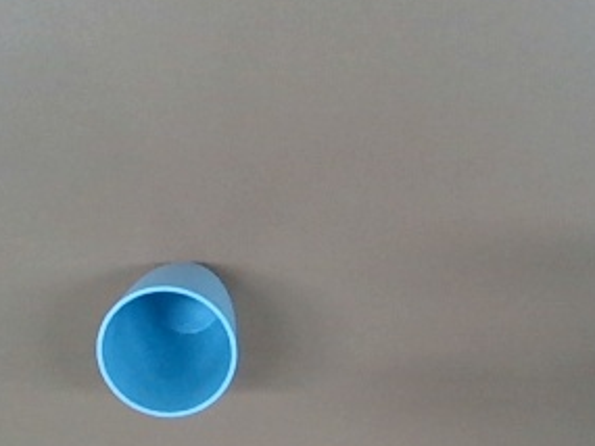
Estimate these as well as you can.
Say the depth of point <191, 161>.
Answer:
532 millimeters
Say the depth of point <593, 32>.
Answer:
525 millimeters
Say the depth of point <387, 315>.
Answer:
558 millimeters
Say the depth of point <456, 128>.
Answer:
534 millimeters
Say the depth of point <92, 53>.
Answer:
517 millimeters
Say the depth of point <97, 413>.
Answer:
565 millimeters
